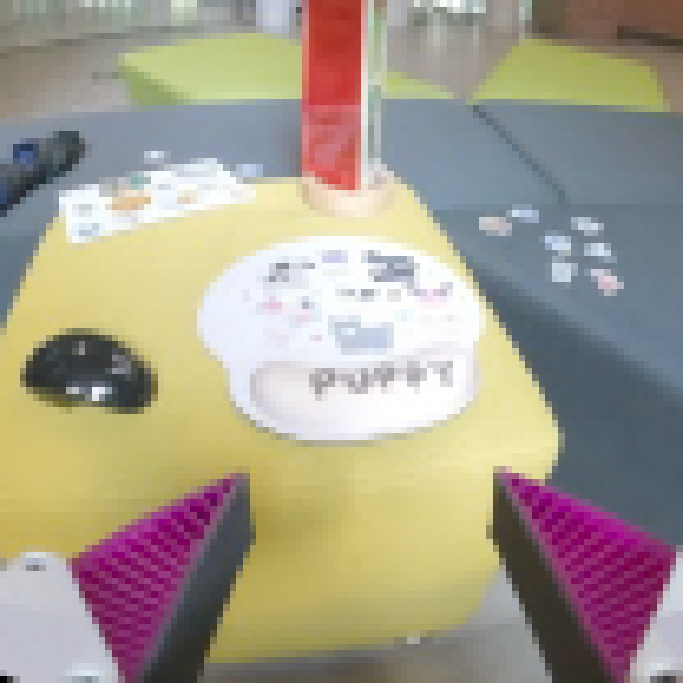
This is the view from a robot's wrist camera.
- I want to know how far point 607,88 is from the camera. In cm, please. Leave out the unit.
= 123.0
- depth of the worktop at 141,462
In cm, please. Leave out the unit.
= 33.5
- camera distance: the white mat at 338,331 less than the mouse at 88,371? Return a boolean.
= false
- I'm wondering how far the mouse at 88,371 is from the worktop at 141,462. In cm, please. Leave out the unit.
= 7.5
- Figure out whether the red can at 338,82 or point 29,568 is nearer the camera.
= point 29,568
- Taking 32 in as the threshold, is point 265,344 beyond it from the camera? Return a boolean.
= false
